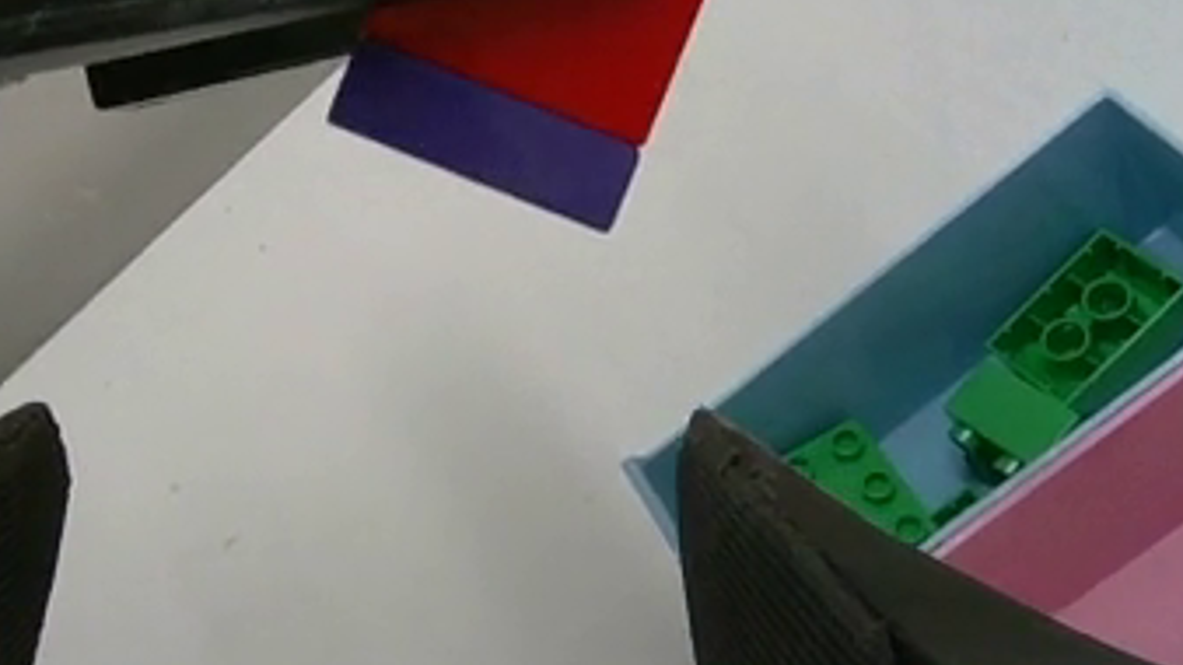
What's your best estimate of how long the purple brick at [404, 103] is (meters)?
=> Roughly 0.031 meters
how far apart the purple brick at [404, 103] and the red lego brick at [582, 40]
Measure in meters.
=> Roughly 0.019 meters
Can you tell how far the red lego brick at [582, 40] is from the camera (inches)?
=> Roughly 5.5 inches
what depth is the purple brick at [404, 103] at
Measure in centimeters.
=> Roughly 14.0 centimeters
